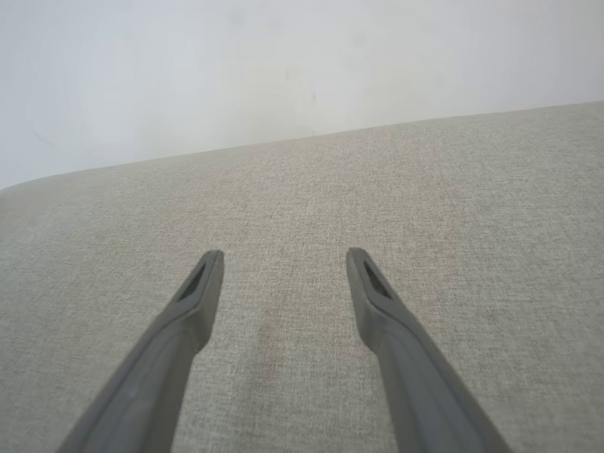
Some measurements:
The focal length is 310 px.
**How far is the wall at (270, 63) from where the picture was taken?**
0.474 metres

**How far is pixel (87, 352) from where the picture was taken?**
0.149 metres

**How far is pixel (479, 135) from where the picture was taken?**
0.255 metres

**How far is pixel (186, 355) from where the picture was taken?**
0.074 metres

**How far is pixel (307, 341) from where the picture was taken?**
0.130 metres

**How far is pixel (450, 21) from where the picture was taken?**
0.404 metres

